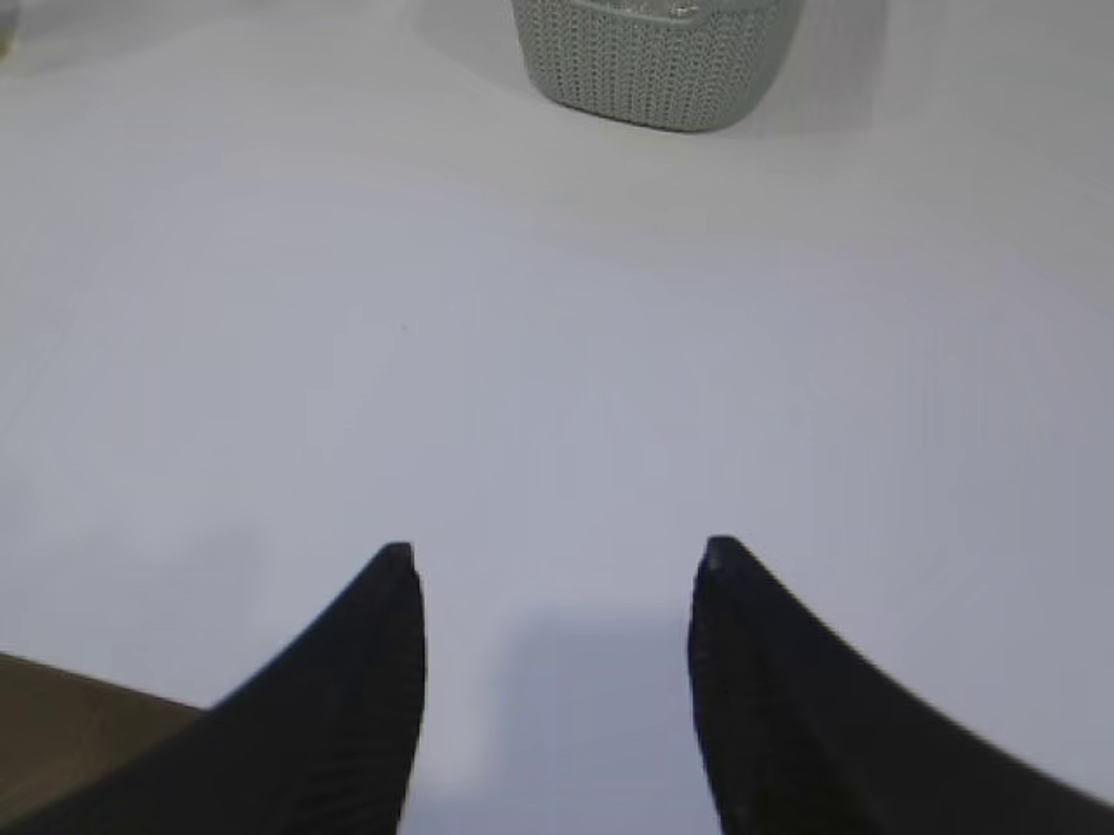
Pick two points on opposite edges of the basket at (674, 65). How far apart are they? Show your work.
Physical size: about 13.8 cm
Edges: (526, 66), (778, 66)
Size in the image = 778 - 526 = 252 px
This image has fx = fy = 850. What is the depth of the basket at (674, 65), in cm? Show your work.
Depth = focal length * physical size / size in the image = 850 * 13.8 / 252 = 46.5 cm
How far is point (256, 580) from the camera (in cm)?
33.9
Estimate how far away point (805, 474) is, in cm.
36.8
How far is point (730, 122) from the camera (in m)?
0.483
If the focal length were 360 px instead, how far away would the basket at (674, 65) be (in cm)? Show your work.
Depth = focal length * physical size / size in the image = 360 * 13.8 / 252 = 19.7 cm
